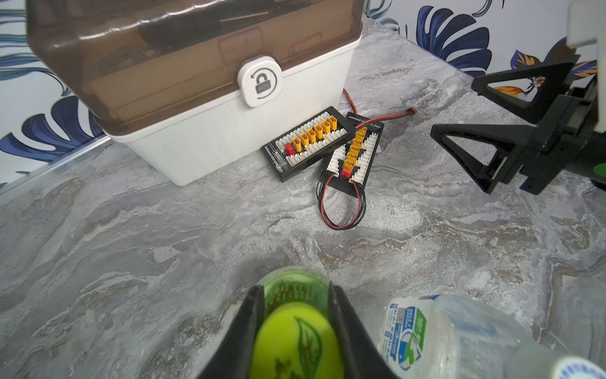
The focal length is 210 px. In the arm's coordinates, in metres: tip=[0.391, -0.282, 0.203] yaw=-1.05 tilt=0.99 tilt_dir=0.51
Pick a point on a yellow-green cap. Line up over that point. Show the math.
Yellow-green cap: at (295, 340)
Spot straight below the gripper: (296, 305)
Error right in the picture ~ -0.002 m
Error up in the picture ~ -0.012 m
Picture right, in the arm's axes = (cos(yaw), sin(yaw)) = (cos(-1.05), sin(-1.05)) = (0.498, -0.867)
Picture up, in the arm's axes = (-sin(yaw), cos(yaw)) = (0.867, 0.498)
Move = error right * picture right + error up * picture up = -0.002 * (0.498, -0.867) + (-0.012) * (0.867, 0.498) = (-0.011, -0.004) m
Target = tip + move = (0.391, -0.282) + (-0.011, -0.004) = (0.380, -0.286) m
Distance to move = sqrt((-0.011)**2 + (-0.004)**2) = 0.012 m
Lined up before the move (within 0.02 m)? 0.012 < 0.02, so yes
